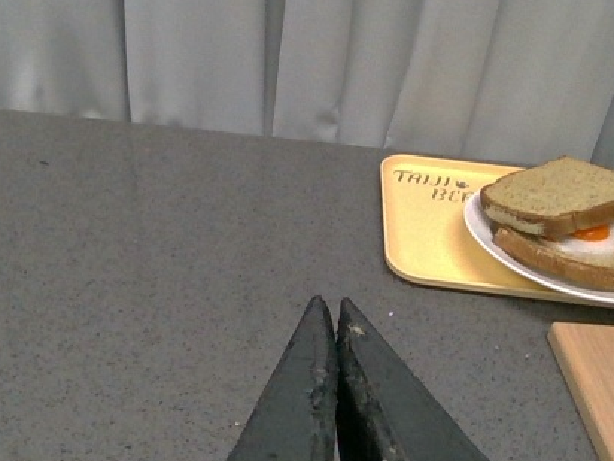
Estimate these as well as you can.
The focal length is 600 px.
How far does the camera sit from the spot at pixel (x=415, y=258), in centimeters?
57.2 cm
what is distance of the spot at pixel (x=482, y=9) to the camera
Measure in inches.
25.4 in
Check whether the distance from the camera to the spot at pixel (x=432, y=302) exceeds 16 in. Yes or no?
yes
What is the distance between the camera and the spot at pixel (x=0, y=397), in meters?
0.397 m
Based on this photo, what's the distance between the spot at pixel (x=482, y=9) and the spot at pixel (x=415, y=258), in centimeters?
28.8 cm
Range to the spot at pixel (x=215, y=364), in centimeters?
44.3 cm
